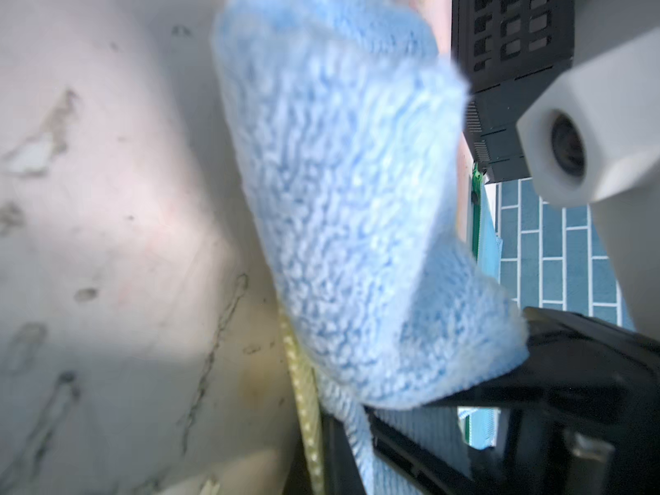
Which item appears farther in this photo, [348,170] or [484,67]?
[484,67]

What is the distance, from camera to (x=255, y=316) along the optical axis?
0.253ft

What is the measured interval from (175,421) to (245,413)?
0.76 inches

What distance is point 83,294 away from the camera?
1.87 inches

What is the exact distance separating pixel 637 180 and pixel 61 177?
11.4 centimetres

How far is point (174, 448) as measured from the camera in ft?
0.188

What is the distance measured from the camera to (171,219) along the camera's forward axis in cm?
6.0

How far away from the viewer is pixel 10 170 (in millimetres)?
42

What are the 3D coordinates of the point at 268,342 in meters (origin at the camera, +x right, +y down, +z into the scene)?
(-0.018, 0.027, 0.080)

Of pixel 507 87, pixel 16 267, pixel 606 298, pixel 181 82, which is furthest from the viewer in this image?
pixel 606 298

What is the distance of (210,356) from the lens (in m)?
0.065

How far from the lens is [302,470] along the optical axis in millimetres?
65

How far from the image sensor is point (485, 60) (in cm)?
27.0

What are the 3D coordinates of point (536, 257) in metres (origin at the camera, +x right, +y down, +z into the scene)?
(0.482, 0.025, 0.664)

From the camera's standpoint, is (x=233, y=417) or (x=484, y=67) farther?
(x=484, y=67)

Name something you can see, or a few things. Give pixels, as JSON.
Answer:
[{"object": "cloth", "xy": [345, 215]}]

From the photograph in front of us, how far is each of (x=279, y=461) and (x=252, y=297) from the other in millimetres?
50

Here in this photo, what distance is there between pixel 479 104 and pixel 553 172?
0.260m
